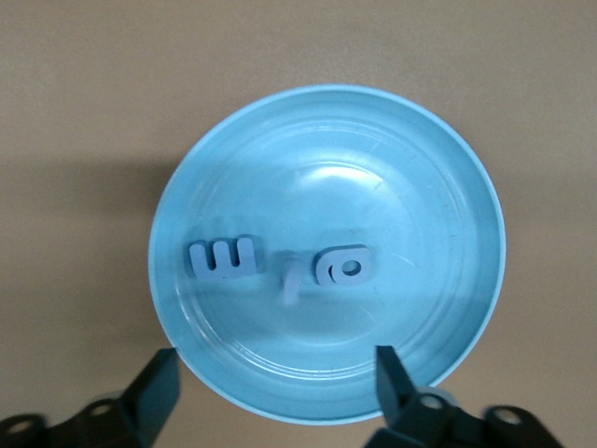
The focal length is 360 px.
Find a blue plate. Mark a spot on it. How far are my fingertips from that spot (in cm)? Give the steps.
Where the fingertips would meet: at (276, 356), depth ≈ 16.4 cm
Blue plate: at (328, 228), depth ≈ 21.5 cm
Forward = object depth - fingertip depth = 21.5 - 16.4 = 5.1 cm
Right of the fingertips ≈ 2.8 cm
Down from the fingertips ≈ -5.8 cm
Straight-line distance = √(forward² + right² + down²) = √(5.1² + 2.8² + (-5.8)²) = 8.2 cm
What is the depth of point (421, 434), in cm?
9.2
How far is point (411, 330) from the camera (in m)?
0.230
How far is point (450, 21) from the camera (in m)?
0.197
